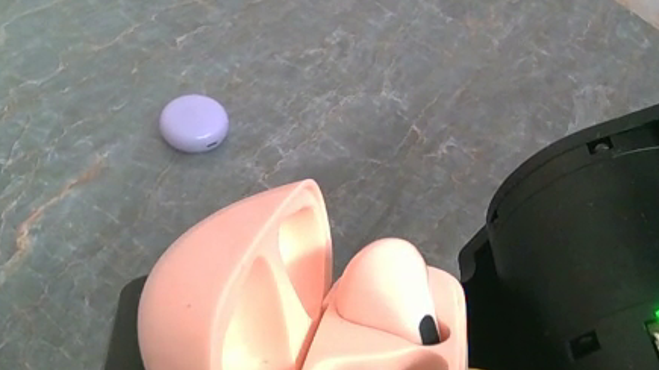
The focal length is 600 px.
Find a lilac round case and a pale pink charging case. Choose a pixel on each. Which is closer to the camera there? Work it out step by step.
Lilac round case: pixel (194, 123), depth ≈ 43.2 cm
Pale pink charging case: pixel (250, 358), depth ≈ 7.1 cm
Comparison: 7.1 < 43.2
Answer: pale pink charging case
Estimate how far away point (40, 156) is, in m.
0.41
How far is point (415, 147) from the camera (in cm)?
48.3
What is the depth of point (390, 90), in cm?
52.3
